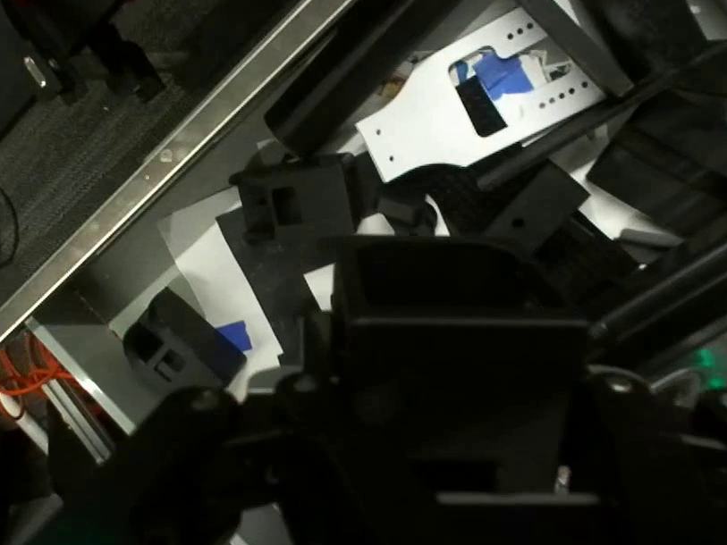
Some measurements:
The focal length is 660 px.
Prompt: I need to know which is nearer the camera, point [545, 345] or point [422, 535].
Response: point [422, 535]

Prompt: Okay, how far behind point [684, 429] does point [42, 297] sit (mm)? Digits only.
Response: 294

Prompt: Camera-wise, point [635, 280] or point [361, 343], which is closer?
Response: point [361, 343]

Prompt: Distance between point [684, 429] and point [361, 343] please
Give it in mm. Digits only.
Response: 61

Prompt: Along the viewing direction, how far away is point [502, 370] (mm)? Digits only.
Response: 126

